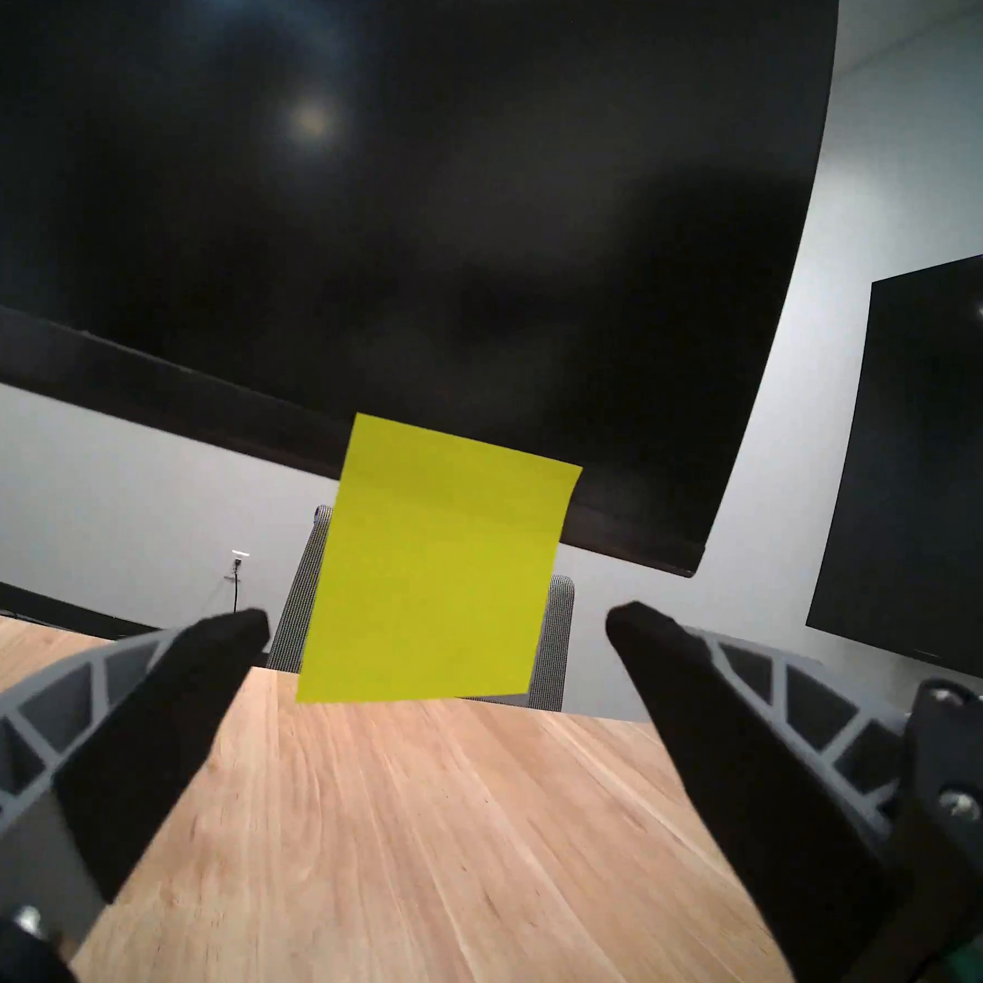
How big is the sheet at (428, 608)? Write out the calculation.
Real span ≈ 7.5 cm
Edges: (406, 700), (469, 439)
Span in the image = √((469 - 406)² + (700 - 439)²) = 268 px
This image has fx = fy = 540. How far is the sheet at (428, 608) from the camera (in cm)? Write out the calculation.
Depth = focal length · real span / span in the image = 540 · 7.5 / 268 = 15.1 cm
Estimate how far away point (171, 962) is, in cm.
19.0
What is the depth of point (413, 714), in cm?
57.2
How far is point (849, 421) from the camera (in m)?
1.424
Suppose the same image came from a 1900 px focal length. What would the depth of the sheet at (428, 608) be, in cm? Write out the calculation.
Depth = focal length · real span / span in the image = 1900 · 7.5 / 268 = 53.2 cm
